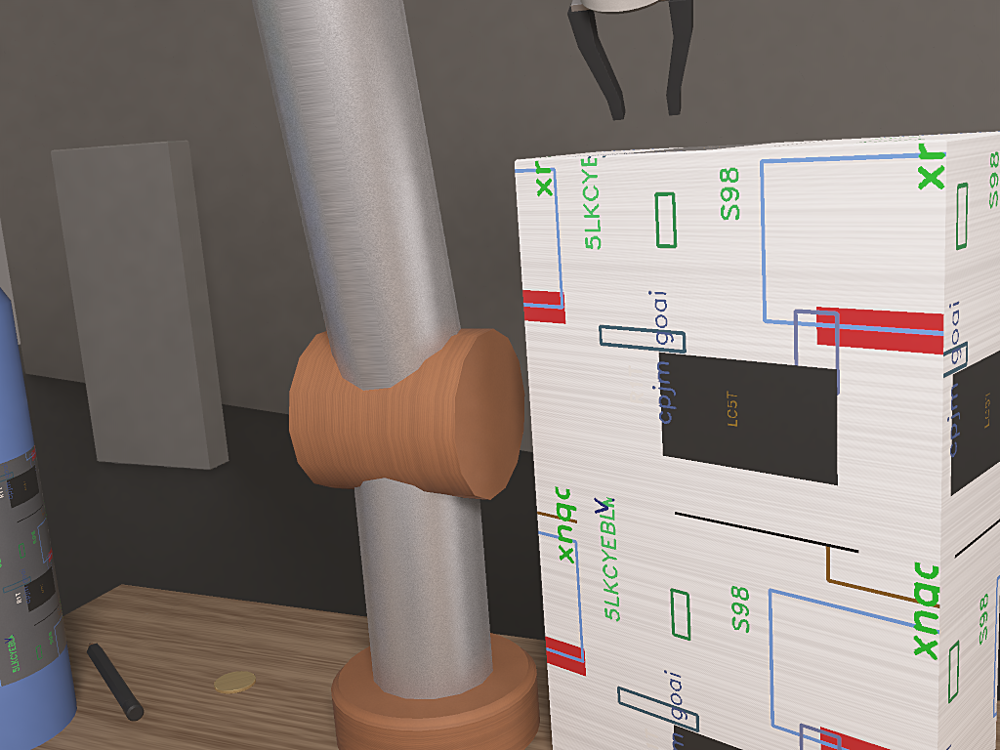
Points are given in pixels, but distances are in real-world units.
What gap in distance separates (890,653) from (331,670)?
353 mm

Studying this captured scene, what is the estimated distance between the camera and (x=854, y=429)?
1.319 ft

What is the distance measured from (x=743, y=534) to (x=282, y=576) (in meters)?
2.202

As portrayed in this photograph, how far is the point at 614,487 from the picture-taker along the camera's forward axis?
19.07 inches

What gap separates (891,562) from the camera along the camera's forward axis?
403mm

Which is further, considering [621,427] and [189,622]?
[189,622]

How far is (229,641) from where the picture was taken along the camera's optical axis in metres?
0.707

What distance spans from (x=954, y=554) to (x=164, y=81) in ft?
13.541

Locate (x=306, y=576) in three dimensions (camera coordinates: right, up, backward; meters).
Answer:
(-0.436, -0.454, -2.520)

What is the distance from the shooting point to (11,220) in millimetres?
5014

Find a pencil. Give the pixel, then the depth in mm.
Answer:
(115, 683), 642 mm

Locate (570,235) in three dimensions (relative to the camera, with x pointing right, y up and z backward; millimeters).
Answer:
(30, 59, -473)

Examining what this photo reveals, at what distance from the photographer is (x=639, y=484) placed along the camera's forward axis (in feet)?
1.558

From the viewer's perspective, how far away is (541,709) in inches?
23.49

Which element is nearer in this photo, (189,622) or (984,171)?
(984,171)

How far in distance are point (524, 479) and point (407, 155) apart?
2.667 m

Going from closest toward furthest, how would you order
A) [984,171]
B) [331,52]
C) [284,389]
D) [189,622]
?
[984,171] < [331,52] < [189,622] < [284,389]

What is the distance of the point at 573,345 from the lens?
1.587 feet
